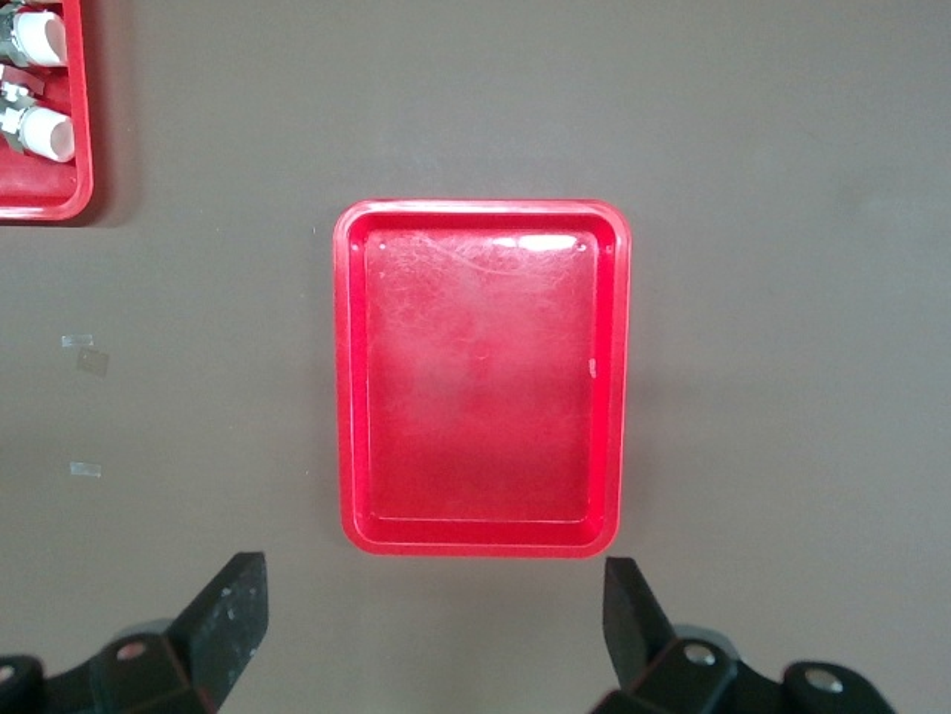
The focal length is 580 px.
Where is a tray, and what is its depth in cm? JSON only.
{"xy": [483, 308], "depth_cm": 54.9}
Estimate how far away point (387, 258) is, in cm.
54.5
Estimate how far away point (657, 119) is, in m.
0.522
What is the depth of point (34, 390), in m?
0.575
